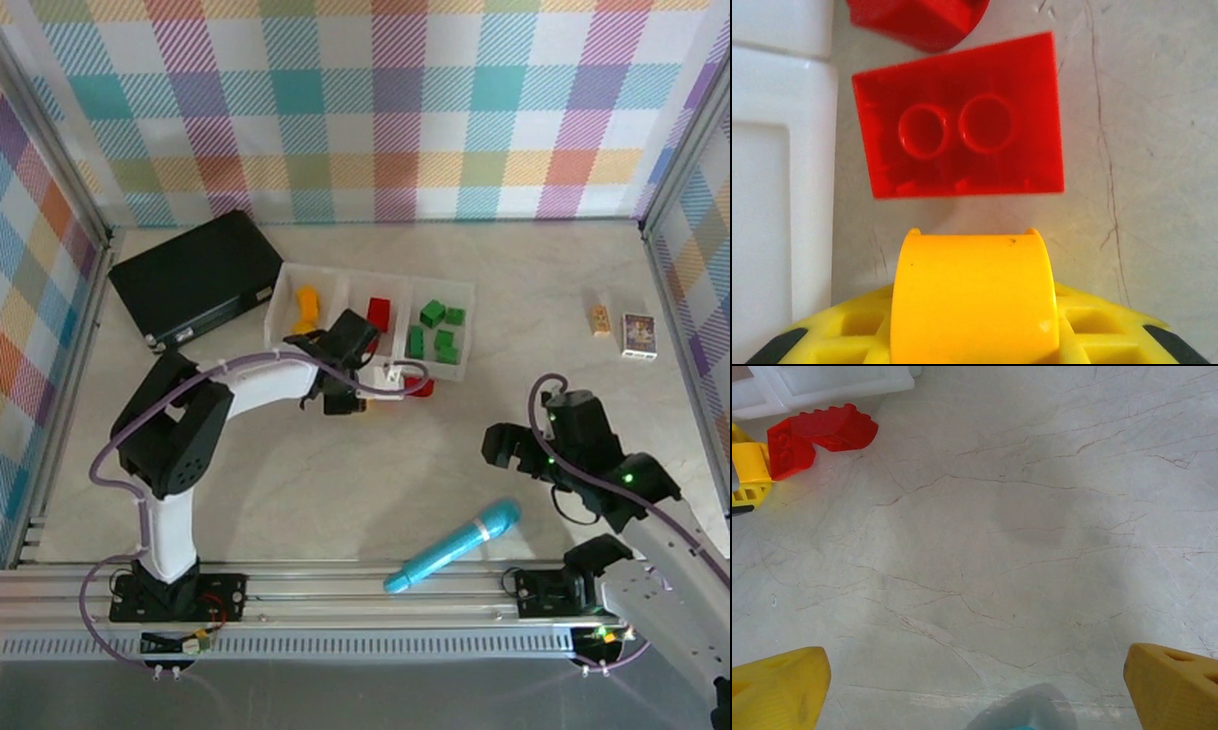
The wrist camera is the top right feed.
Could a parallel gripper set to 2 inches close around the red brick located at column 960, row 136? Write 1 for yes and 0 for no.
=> 1
